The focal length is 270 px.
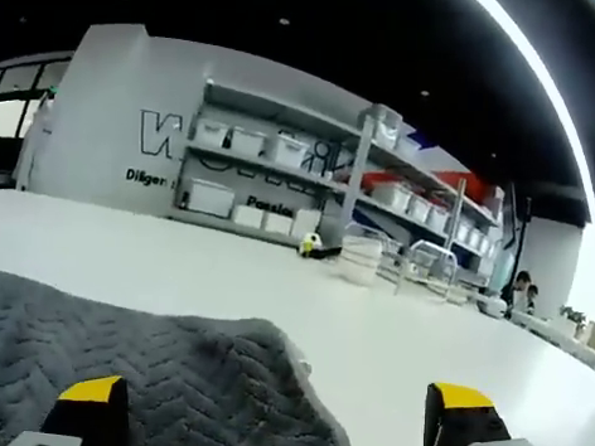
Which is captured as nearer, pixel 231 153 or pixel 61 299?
pixel 61 299

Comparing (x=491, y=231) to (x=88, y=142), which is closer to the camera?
(x=88, y=142)

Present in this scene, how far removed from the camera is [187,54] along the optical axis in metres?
2.30

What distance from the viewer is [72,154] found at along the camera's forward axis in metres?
1.94

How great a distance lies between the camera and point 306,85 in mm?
2771

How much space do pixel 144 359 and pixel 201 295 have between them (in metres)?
0.17

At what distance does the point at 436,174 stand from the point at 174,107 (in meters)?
3.52

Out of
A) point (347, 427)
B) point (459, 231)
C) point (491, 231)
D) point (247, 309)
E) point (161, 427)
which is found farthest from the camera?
point (491, 231)

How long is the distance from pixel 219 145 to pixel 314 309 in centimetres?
202.4

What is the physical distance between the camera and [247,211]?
2.15 meters

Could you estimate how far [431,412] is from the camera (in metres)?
0.08

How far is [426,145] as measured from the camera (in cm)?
345.0

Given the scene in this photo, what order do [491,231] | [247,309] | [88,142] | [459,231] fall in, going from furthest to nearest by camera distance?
[491,231] > [459,231] > [88,142] > [247,309]

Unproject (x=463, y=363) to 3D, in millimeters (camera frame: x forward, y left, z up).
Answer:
(306, -260, -198)

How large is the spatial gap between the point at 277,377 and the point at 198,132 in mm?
2229

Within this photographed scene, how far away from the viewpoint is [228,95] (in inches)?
84.09

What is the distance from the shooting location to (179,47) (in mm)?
2252

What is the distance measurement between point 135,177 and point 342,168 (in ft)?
7.25

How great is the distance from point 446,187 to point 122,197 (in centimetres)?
357.7

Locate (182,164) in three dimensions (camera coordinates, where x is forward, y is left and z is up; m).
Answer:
(2.377, 1.094, 0.600)

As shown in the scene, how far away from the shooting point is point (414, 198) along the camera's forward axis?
2672mm

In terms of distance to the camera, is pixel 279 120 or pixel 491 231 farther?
pixel 491 231

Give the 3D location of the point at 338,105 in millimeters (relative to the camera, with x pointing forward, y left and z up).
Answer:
(2915, -499, 1402)
